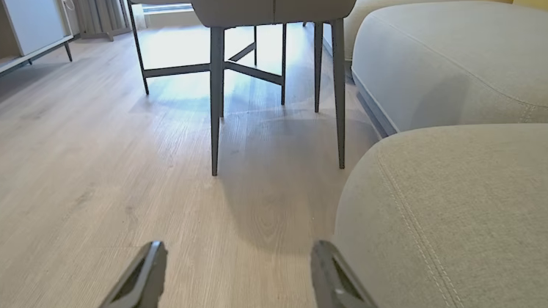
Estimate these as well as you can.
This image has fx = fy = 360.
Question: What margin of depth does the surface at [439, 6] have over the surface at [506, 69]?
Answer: 584 mm

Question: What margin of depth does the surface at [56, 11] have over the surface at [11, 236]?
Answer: 1503 mm

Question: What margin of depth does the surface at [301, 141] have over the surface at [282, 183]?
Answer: 227 mm

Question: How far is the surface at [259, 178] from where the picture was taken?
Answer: 1064 mm

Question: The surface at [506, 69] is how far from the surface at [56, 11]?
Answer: 2618 mm

